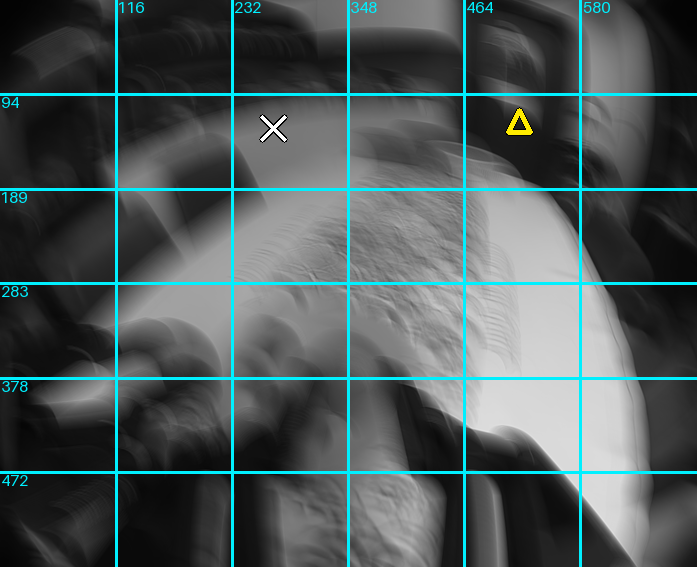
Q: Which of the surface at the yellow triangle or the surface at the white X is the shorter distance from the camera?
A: the surface at the white X
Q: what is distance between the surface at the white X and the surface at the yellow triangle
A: about 1842 mm
